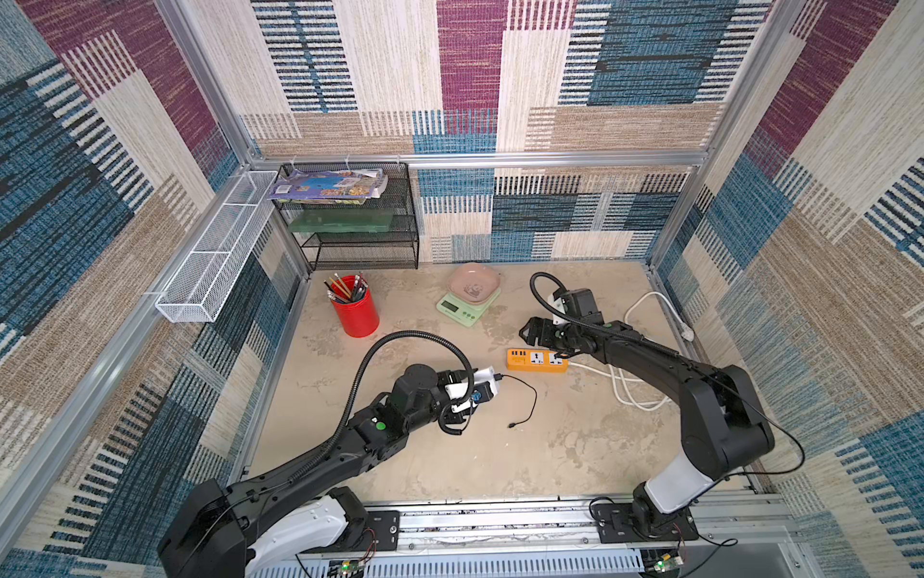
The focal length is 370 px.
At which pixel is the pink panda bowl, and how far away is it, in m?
(473, 282), 1.124 m
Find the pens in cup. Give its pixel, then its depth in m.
(344, 288), 0.997 m
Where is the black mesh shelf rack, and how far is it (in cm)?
(363, 214), 107.3 cm
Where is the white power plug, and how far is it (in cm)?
(687, 334), 107.2 cm
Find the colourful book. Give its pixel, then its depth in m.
(339, 187), 0.831 m
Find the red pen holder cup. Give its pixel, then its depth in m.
(351, 298), 1.002 m
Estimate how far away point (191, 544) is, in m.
0.43
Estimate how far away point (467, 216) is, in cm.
112.6
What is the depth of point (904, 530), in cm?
56.8
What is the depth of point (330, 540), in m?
0.62
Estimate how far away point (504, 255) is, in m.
1.25
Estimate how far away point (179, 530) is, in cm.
41.8
